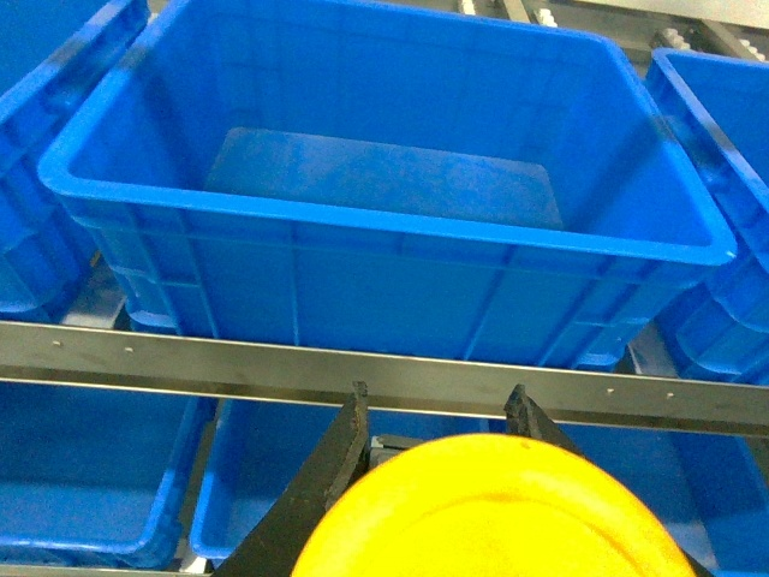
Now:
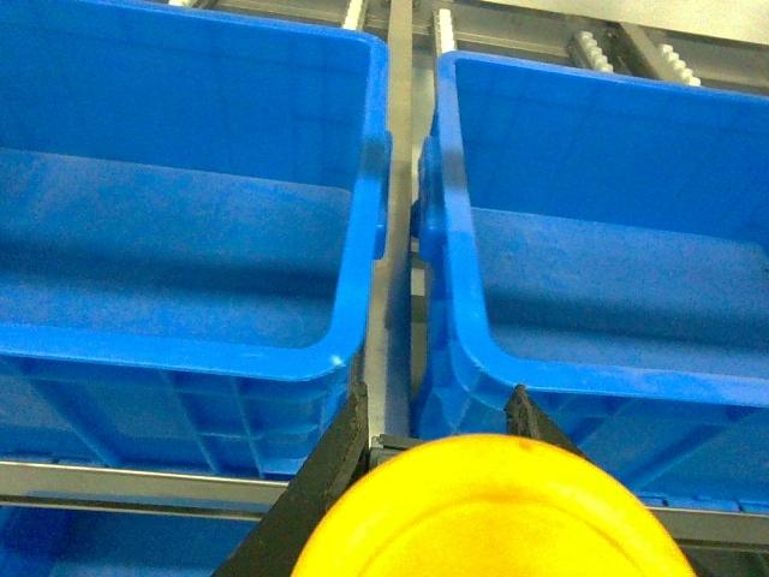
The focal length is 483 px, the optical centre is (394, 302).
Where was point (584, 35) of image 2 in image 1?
[670, 32]
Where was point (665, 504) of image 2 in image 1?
out of view
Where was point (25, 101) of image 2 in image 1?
[296, 90]
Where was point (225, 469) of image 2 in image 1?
[552, 361]
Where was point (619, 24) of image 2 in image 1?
[701, 21]
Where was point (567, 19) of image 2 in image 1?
[651, 17]
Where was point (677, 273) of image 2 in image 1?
out of view
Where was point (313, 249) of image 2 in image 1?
[530, 210]
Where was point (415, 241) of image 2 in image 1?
hidden
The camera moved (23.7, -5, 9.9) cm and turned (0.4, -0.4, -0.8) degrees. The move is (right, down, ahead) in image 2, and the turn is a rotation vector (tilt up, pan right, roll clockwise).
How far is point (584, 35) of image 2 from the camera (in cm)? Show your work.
Match in image 1: (670, 32)
Lens distortion: small
Corrected for the turn = (670, 32) rotated by (-0.4, 0.4, 0.8) degrees = (677, 39)
Parallax in x = 677 - 584 = 93 px
Pixels from centre = 677 - 394 = 283 px
Depth = (focal length * move right - pixels from centre * move ahead) / parallax = (483 * 23.7 - 283 * 9.9) / 93 = (11447.1 - 2801.7) / 93 = 8645.4 / 93 = 93.0 cm
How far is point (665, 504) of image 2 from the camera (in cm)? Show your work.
Match in image 1: out of view, so can't triangulate
Depth: about 33.2 cm
